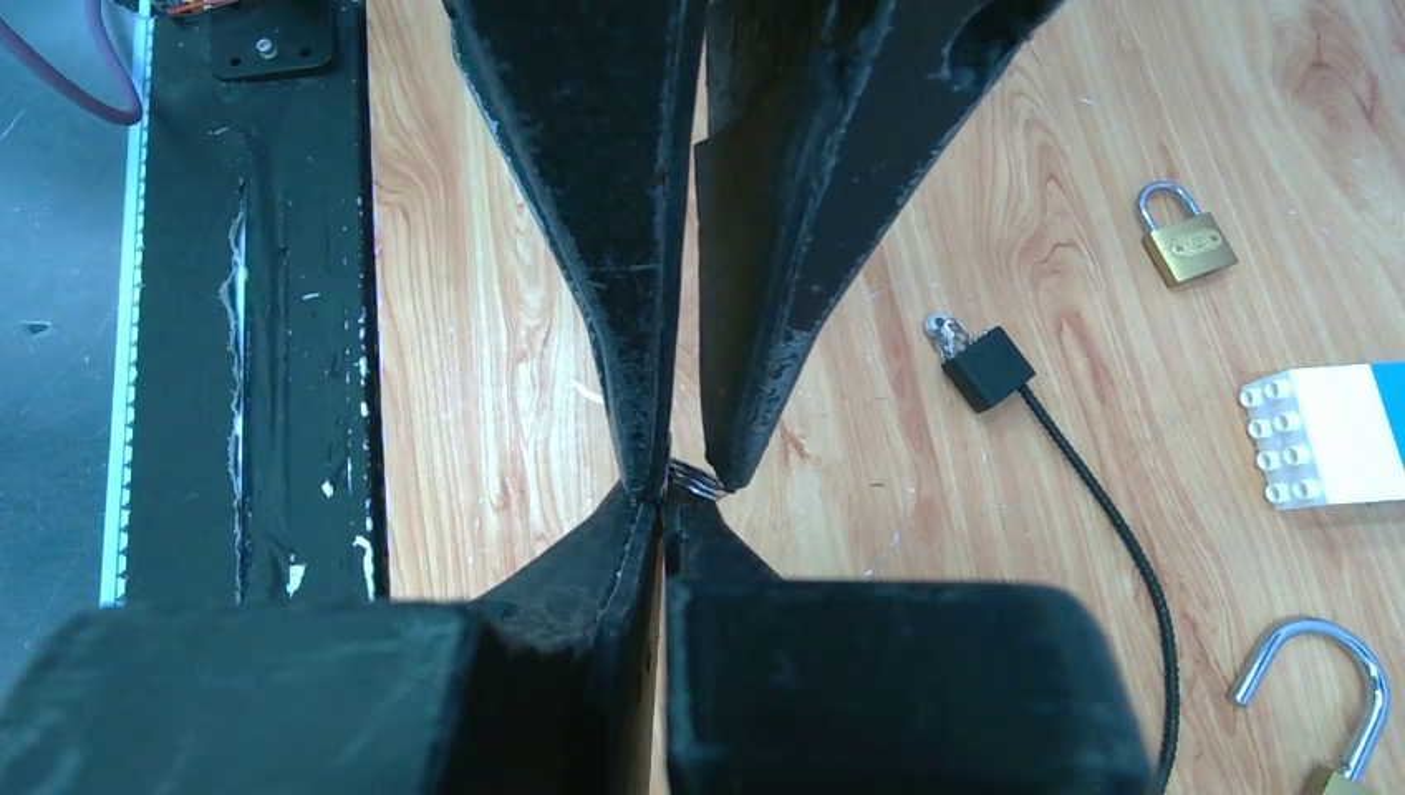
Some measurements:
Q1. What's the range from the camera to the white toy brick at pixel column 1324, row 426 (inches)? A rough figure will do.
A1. 13 inches.

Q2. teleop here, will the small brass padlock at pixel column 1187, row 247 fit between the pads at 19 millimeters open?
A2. Nope.

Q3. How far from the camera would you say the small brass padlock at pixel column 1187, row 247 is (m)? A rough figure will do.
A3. 0.37 meters.

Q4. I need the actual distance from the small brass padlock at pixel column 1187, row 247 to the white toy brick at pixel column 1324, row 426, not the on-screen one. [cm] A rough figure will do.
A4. 11 centimeters.

